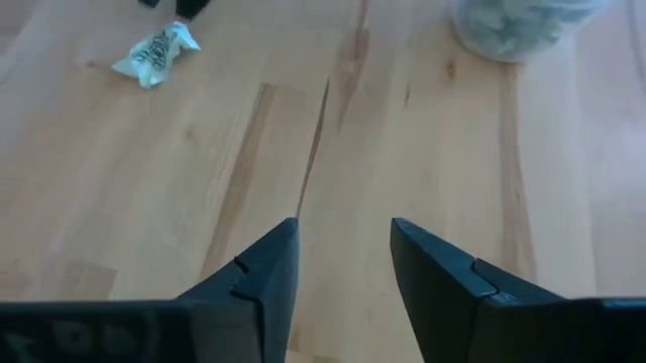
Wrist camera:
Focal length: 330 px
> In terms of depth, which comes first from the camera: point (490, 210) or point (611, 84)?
Point (490, 210)
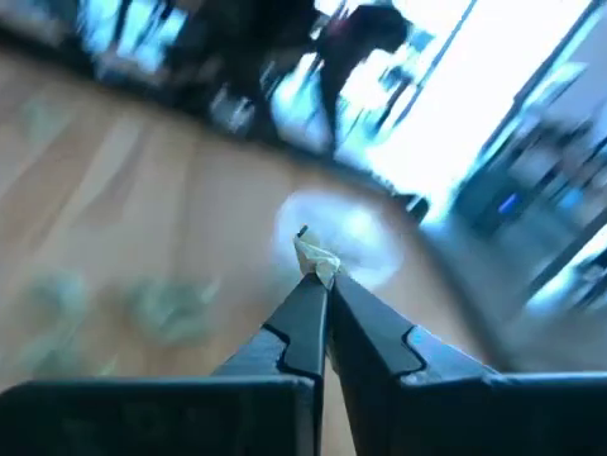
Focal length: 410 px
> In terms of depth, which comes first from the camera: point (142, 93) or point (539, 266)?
Point (142, 93)
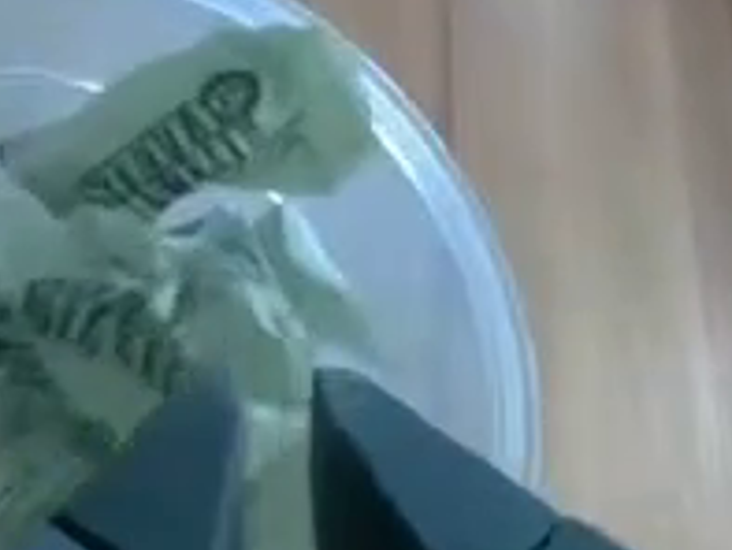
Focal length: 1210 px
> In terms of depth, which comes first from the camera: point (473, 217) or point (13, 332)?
Point (13, 332)
